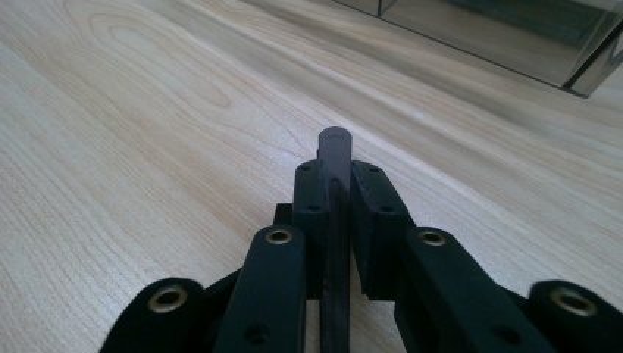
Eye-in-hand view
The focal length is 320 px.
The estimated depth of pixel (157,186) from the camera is 13 centimetres.
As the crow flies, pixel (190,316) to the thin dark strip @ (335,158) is 6 centimetres.
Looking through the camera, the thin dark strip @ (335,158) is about 10 centimetres away.
